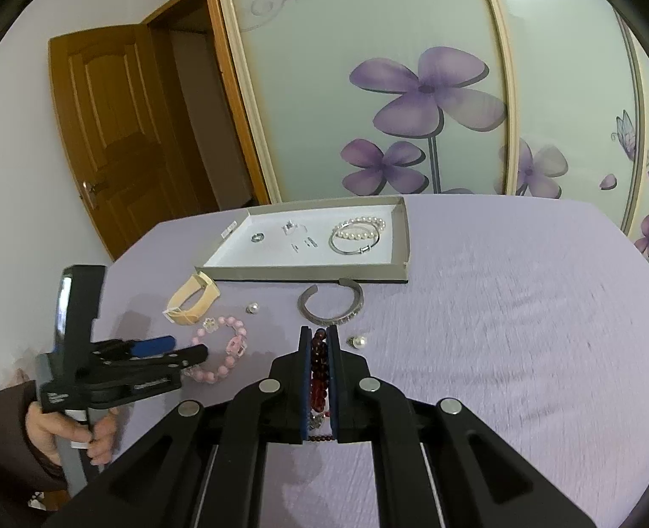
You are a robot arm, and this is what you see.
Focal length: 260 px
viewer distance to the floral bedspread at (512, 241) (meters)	floral bedspread not visible
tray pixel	(398, 243)
